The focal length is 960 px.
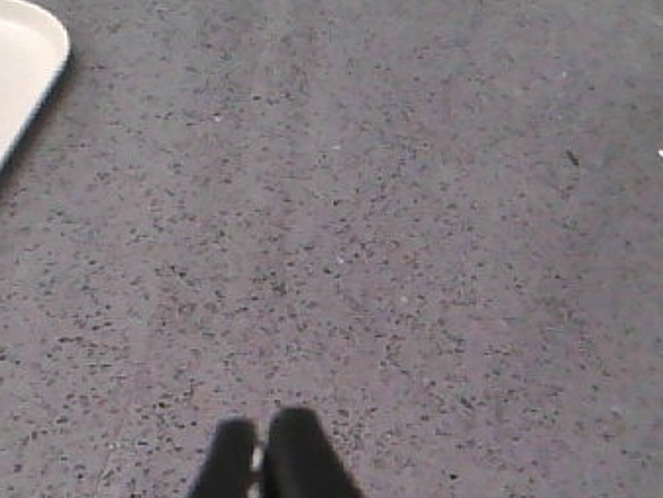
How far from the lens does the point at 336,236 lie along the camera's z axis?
424 mm

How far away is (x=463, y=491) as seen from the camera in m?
0.353

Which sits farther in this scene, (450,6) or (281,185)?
(450,6)

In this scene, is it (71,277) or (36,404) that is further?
(71,277)

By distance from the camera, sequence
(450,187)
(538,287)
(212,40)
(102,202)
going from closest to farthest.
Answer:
(102,202)
(538,287)
(450,187)
(212,40)

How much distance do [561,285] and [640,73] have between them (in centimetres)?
19.1

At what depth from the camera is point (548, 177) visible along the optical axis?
485 millimetres

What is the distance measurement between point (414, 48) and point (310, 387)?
9.50 inches

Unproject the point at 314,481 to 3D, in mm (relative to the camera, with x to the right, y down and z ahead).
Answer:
(-2, 23, 95)

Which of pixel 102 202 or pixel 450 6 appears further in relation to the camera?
pixel 450 6

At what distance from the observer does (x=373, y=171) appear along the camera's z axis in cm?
45.9

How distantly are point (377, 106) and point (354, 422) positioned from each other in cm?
19.1

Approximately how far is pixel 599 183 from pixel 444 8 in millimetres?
149

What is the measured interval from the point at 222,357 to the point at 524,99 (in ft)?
0.812

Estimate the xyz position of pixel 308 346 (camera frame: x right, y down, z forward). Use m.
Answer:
(-0.009, 0.038, 0.380)

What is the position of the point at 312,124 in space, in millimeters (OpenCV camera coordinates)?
(-9, -61, 473)

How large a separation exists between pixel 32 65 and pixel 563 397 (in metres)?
0.280

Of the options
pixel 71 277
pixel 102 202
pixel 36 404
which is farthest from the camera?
pixel 102 202

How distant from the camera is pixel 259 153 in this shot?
0.449 metres

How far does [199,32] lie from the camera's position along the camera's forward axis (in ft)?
1.647

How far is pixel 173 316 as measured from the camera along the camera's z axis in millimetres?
374

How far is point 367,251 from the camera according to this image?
42.2cm

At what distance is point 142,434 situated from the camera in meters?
0.336
